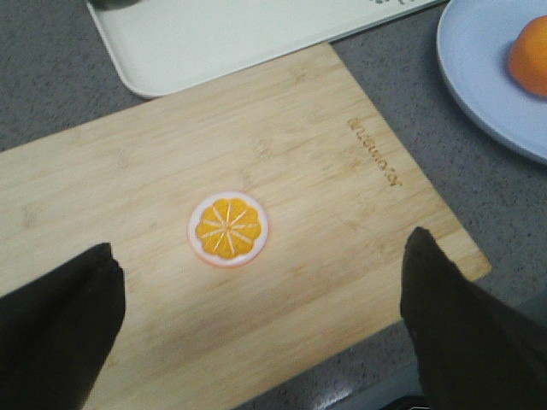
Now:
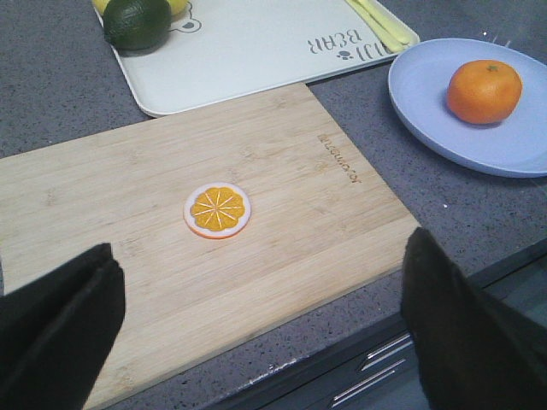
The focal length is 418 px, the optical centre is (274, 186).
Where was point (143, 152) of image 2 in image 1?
[134, 150]
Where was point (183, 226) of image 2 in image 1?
[188, 252]
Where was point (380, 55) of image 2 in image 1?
[424, 0]
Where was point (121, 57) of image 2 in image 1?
[98, 11]
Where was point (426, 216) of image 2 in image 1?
[478, 223]
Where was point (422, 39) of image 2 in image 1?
out of view
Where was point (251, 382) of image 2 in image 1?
out of view
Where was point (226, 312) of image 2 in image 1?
[243, 364]
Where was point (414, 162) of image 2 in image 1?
[464, 150]
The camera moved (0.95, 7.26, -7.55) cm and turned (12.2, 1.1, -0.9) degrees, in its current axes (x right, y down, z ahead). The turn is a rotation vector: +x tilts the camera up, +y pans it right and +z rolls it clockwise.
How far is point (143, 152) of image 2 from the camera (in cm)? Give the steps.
Same point in image 1: (134, 150)
Lens distortion: small
Without the rotation = (134, 150) rotated by (-12.2, -1.1, 0.9) degrees = (124, 237)
Parallax in y = 237 − 152 = 85 px
Pixels from centre = 237 − 186 = 51 px
Depth = (focal length × move down − pixels from centre × move ahead) ÷ parallax = (418 × 7.26 − 51 × (-7.55)) ÷ 85 = (3034.68 − (-385.05)) ÷ 85 = 3419.73 ÷ 85 = 40.2 cm
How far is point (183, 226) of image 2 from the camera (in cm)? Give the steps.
Same point in image 1: (188, 252)
Lens distortion: small
Without the rotation = (188, 252) rotated by (-12.2, -1.1, 0.9) degrees = (172, 347)
Parallax in y = 347 − 226 = 121 px
Pixels from centre = 347 − 186 = 161 px
Depth = (focal length × move down − pixels from centre × move ahead) ÷ parallax = (418 × 7.26 − 161 × (-7.55)) ÷ 121 = (3034.68 − (-1215.55)) ÷ 121 = 4250.23 ÷ 121 = 35.1 cm
